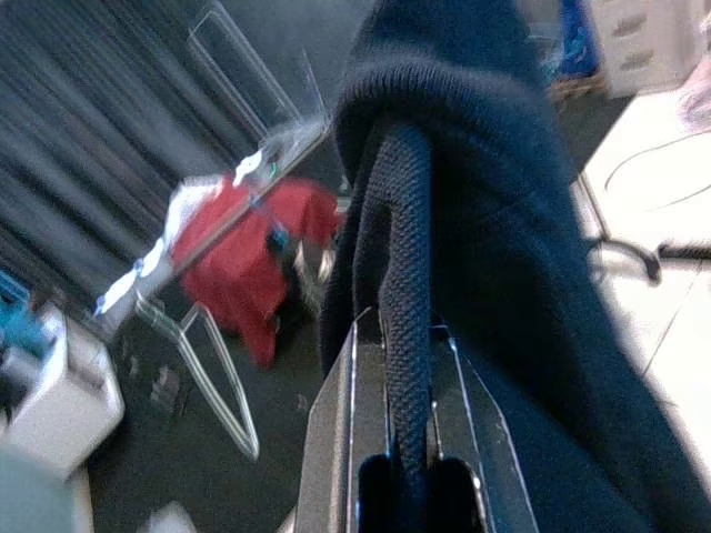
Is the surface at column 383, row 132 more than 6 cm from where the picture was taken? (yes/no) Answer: yes
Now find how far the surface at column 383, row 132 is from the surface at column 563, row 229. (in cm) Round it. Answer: roughly 4 cm
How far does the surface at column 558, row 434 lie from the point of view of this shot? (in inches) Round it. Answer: roughly 4 in
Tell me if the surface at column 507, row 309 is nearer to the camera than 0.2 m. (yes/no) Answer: yes
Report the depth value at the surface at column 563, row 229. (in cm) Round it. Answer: roughly 10 cm
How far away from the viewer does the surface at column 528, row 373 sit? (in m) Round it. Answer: roughly 0.10 m
